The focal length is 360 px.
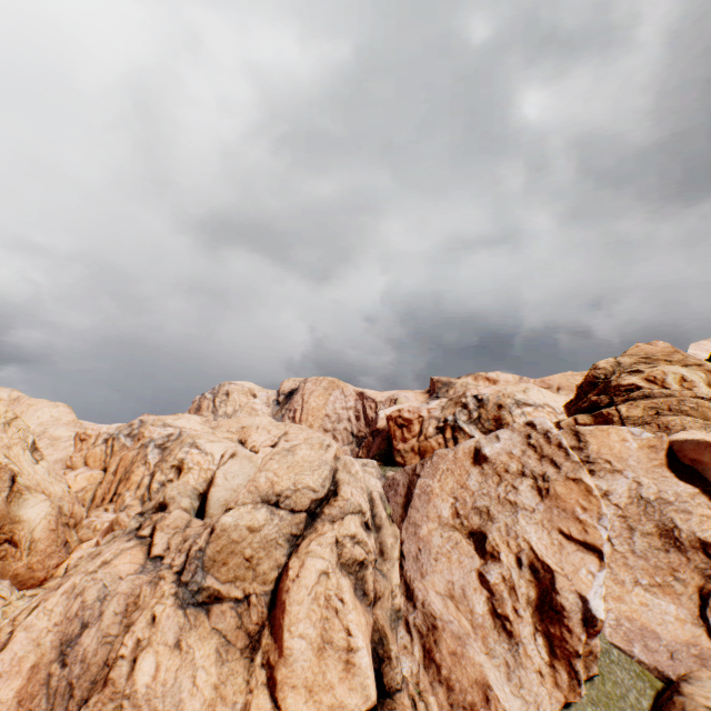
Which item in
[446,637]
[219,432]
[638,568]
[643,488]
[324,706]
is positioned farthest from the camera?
[219,432]

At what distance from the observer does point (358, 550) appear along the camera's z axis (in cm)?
820

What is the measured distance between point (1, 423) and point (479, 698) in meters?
46.9

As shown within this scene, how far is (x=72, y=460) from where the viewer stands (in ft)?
207

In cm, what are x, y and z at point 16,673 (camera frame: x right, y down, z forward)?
(-684, 641, 716)

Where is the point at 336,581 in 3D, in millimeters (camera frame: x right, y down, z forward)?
(-418, 4864, 7648)

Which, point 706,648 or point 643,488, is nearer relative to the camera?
point 706,648

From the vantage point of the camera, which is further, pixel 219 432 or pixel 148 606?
pixel 219 432

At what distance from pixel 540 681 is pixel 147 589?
908 cm

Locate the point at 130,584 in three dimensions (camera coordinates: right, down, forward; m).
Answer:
(-5.61, 5.72, 8.87)

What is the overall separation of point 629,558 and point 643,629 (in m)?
1.70

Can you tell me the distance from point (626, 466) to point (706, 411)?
4909 millimetres

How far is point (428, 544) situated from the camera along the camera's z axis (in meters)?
9.61

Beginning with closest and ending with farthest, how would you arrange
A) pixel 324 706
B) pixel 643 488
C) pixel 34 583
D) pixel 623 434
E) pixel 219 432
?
pixel 324 706
pixel 643 488
pixel 623 434
pixel 34 583
pixel 219 432

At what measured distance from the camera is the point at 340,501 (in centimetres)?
918

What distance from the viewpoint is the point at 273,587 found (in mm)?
8500

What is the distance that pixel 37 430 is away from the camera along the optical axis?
6819cm

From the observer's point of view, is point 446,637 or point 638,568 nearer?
point 446,637

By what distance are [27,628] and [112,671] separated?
225cm

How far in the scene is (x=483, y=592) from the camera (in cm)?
841

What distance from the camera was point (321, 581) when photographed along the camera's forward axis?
25.2 feet

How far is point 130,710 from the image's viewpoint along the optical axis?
22.5ft

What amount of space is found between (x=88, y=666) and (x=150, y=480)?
48199 millimetres
